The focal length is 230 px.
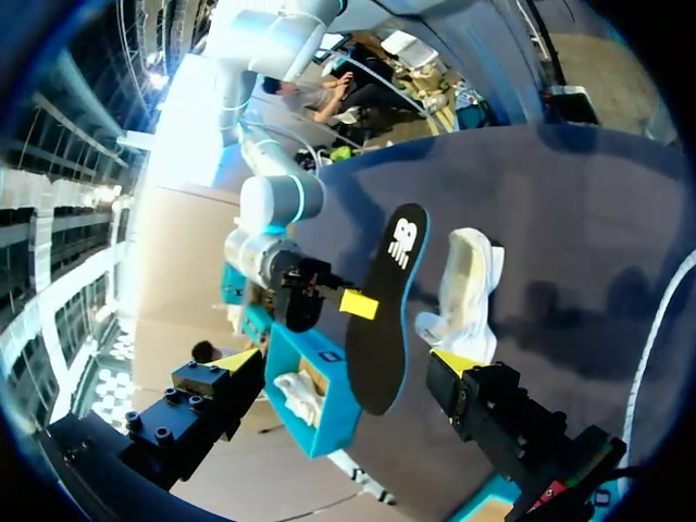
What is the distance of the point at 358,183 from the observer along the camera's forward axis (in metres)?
0.739

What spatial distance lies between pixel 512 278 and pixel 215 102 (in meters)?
0.718

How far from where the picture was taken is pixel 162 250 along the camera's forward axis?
5.826 feet

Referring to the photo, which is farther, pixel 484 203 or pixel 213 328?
pixel 213 328

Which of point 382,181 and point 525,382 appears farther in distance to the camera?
point 382,181

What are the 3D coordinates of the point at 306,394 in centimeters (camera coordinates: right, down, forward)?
(-12.9, 41.0, 64.9)

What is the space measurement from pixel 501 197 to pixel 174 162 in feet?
6.808

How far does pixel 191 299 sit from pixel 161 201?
1.108 m

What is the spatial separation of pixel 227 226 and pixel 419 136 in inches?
76.65

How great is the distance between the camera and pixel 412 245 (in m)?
0.248

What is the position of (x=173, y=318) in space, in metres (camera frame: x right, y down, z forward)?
(-1.987, 0.596, 2.050)

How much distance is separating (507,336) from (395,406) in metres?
0.313

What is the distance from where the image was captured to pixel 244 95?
37.3 cm

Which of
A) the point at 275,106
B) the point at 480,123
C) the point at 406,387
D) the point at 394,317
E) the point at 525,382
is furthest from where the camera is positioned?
the point at 275,106

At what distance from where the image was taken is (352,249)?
70.5 cm

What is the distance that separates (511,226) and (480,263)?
0.129 metres

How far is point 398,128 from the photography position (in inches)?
67.72

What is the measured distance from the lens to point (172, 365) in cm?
177.7

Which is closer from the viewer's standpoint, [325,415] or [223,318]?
[325,415]

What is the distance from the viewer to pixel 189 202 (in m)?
1.778

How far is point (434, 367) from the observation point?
9.8 centimetres

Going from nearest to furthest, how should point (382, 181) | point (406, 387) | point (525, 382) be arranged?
point (525, 382) < point (406, 387) < point (382, 181)

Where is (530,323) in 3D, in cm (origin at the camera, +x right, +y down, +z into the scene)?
(31.6, 9.9, 29.4)
